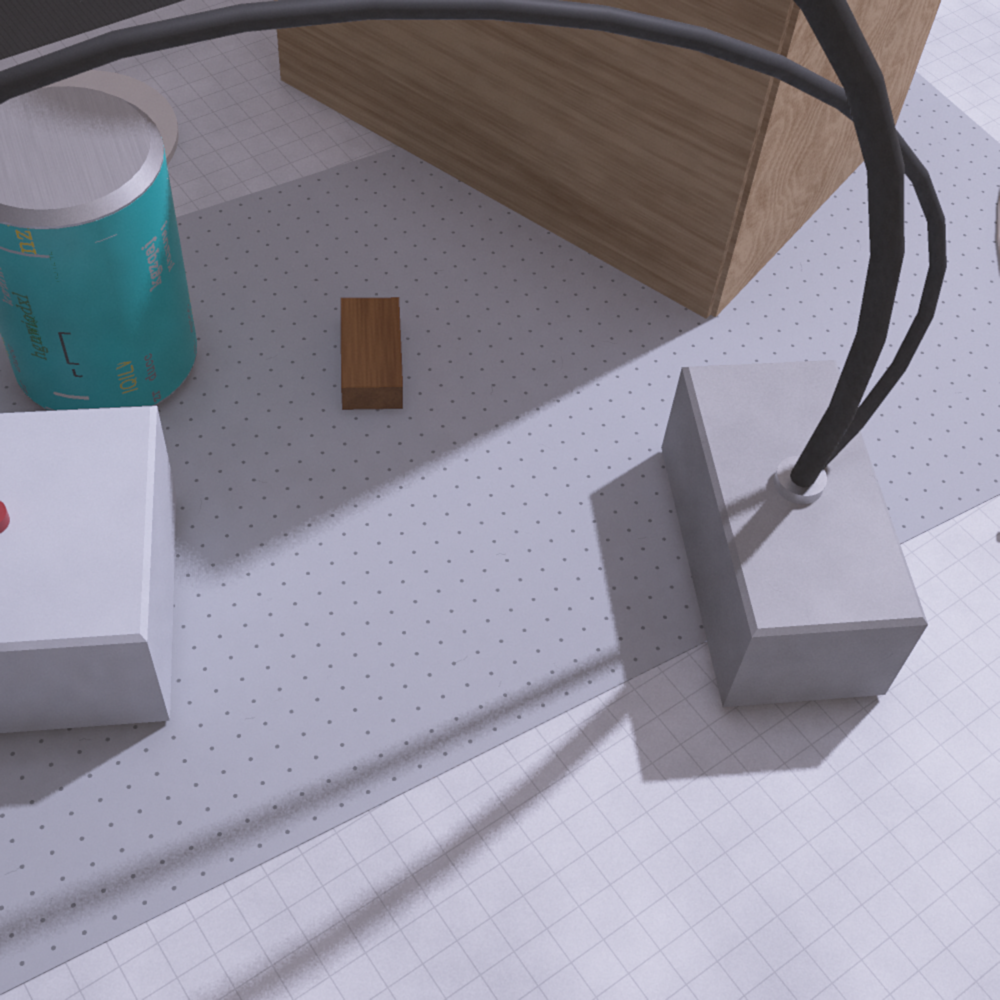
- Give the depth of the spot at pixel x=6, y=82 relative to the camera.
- approx. 272mm
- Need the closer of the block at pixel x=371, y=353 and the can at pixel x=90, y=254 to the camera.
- the can
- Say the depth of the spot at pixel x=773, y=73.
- approx. 346mm
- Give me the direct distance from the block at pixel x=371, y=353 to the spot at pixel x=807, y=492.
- approx. 188mm
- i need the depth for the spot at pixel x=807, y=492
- approx. 468mm
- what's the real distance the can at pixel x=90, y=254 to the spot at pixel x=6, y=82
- approx. 200mm
